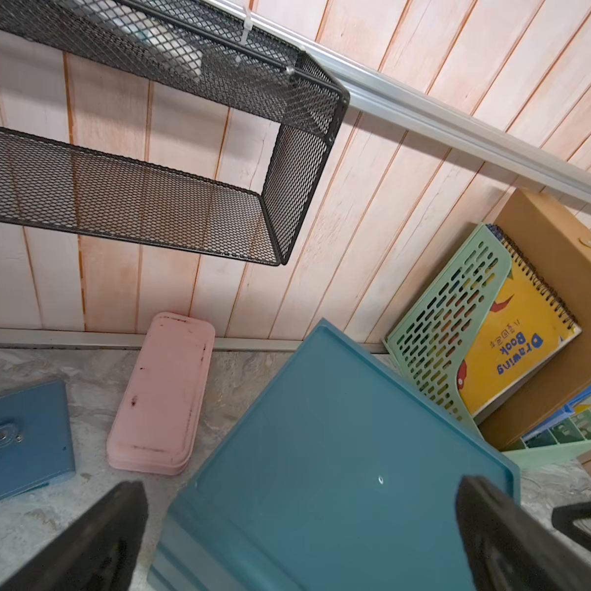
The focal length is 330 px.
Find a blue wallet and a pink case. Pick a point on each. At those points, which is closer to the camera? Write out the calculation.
Blue wallet: at (18, 452), depth ~ 32.7 cm
Pink case: at (149, 444), depth ~ 36.3 cm
Comparison: 32.7 < 36.3
Closer: blue wallet
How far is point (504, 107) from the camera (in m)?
0.411
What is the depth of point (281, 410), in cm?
22.8
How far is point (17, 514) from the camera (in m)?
0.311
